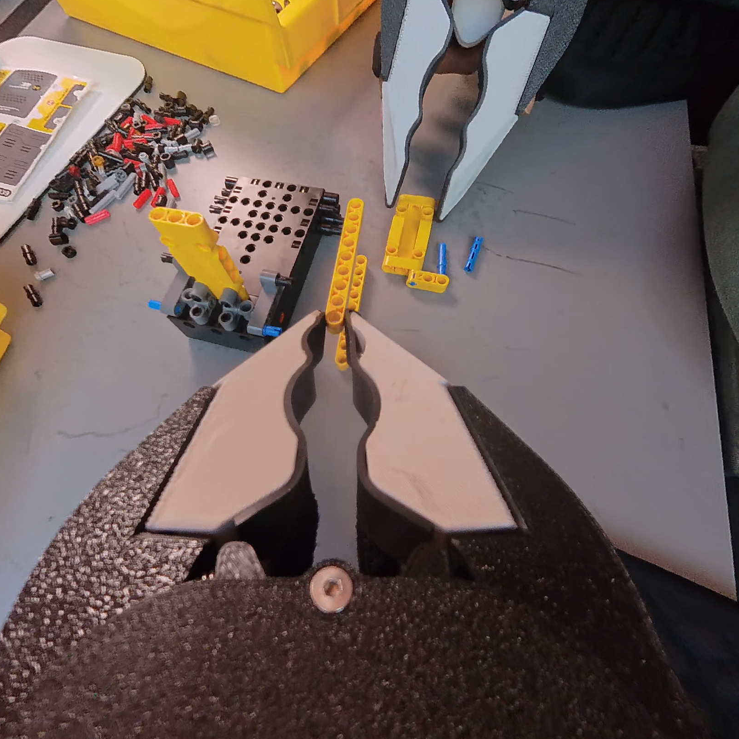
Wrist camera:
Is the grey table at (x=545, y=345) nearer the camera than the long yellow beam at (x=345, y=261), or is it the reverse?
That would be the long yellow beam.
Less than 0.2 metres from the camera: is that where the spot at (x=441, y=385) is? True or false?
True.
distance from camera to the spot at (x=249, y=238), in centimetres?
I'd say 20.3 centimetres.
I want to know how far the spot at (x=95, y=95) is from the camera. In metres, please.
Roughly 0.280 metres.
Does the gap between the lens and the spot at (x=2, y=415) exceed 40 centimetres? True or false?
False.
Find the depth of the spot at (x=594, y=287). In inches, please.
8.6 inches, roughly.
